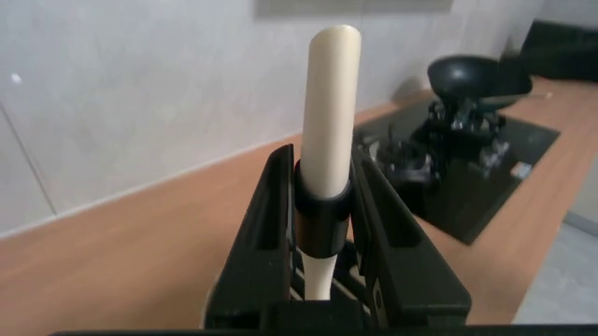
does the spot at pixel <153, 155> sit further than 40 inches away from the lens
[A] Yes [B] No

[B]

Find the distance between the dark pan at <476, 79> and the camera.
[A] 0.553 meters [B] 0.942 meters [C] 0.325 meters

[B]

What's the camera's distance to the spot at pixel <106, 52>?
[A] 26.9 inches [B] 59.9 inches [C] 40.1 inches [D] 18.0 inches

[D]

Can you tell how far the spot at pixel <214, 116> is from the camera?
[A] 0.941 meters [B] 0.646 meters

[B]

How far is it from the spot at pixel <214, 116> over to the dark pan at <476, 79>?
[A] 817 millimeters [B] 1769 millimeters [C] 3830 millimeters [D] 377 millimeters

[A]

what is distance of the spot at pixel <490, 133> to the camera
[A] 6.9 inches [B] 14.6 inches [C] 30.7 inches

[C]

